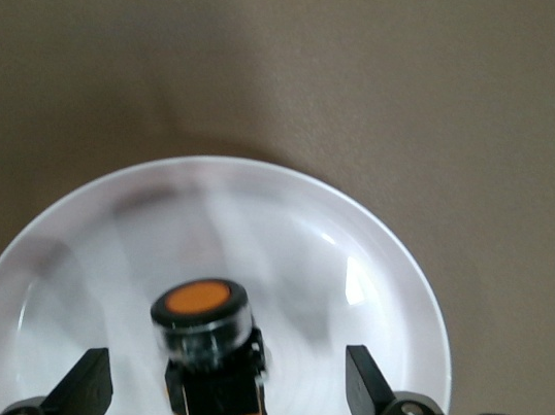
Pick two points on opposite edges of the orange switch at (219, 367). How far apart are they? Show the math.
Real size ~ 3.5 cm
Edges: (164, 377), (265, 360)
Apparent size = sqrt((265 - 164)**2 + (377 - 360)**2) = 102 px
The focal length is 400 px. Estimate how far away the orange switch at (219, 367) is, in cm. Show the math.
Distance from the camera = focal length * real size / apparent size = 400 * 3.5 / 102 = 13.7 cm
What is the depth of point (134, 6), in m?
0.141
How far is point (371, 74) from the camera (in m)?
0.149
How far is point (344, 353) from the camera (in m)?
0.163
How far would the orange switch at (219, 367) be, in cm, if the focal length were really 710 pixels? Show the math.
Distance from the camera = focal length * real size / apparent size = 710 * 3.5 / 102 = 24.4 cm
